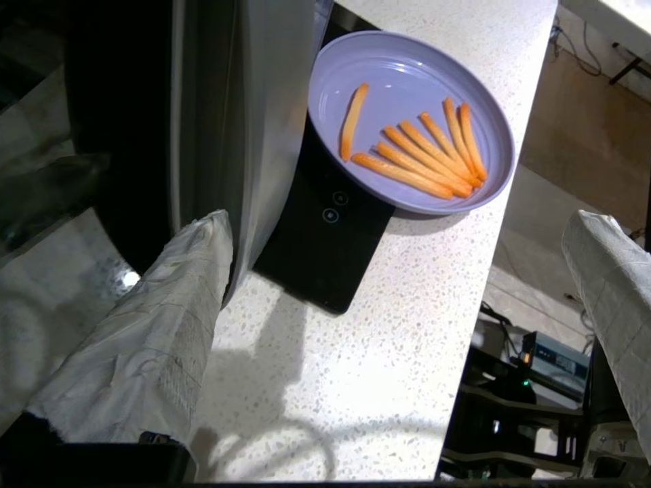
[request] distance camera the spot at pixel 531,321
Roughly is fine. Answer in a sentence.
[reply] The picture puts the spot at pixel 531,321 at a depth of 1230 mm.
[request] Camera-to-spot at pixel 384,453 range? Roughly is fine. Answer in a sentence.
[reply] The estimated depth of the spot at pixel 384,453 from the camera is 281 mm.
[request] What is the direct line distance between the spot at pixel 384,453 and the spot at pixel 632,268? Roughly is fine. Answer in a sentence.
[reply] The estimated distance from the spot at pixel 632,268 to the spot at pixel 384,453 is 230 mm.
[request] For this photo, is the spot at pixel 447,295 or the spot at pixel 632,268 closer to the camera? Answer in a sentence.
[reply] Depth-wise, of the spot at pixel 447,295 and the spot at pixel 632,268, the nearer is the spot at pixel 632,268.
